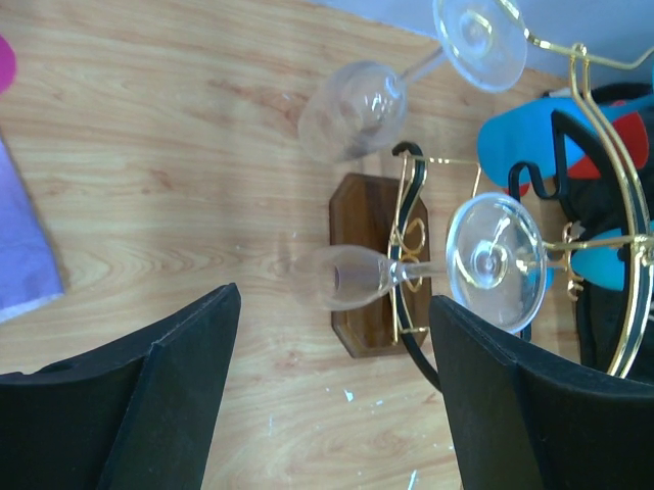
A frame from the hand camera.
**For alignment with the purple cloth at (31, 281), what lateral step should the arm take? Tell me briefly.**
24.1 cm to the left, more or less.

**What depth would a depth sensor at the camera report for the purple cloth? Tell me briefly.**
Around 31.3 cm.

